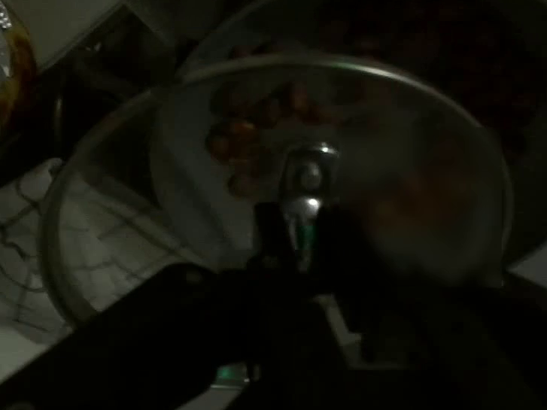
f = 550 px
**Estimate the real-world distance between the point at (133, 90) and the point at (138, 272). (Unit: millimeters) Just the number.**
127

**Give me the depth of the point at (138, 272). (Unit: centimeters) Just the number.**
22.0

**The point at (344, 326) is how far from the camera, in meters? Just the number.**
0.150

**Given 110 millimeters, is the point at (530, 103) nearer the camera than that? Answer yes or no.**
No.

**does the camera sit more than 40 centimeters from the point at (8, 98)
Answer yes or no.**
No.

